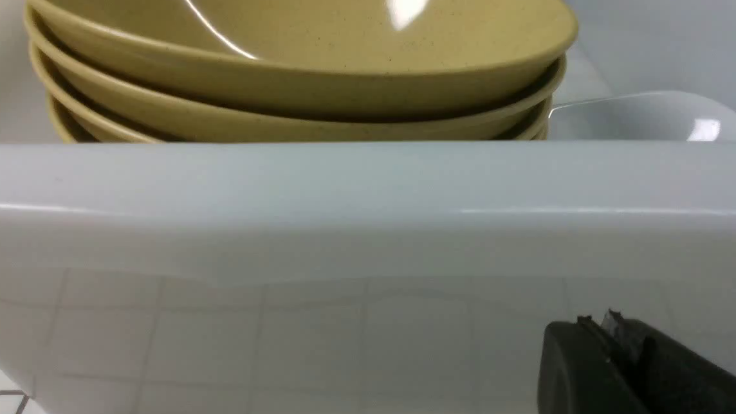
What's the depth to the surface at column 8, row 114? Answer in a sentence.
The surface at column 8, row 114 is at a depth of 23.4 centimetres.
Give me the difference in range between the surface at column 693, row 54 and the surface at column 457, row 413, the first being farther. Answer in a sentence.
The distance from the camera to the surface at column 693, row 54 minus the distance to the surface at column 457, row 413 comes out to 16.1 centimetres.
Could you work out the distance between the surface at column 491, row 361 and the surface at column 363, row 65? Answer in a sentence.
The 3D distance between the surface at column 491, row 361 and the surface at column 363, row 65 comes to 18.9 centimetres.
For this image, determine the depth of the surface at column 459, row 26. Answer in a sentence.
The range from the camera to the surface at column 459, row 26 is 30.1 centimetres.
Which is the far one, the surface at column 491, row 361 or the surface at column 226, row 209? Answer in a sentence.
Of the surface at column 491, row 361 and the surface at column 226, row 209, the one farther from the camera is the surface at column 491, row 361.
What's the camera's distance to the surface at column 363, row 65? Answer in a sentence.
The surface at column 363, row 65 lies at roughly 31.7 centimetres from the camera.
